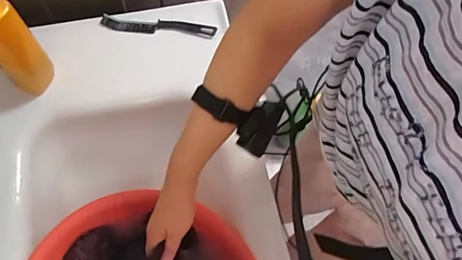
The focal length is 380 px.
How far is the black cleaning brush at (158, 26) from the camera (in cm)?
69.5
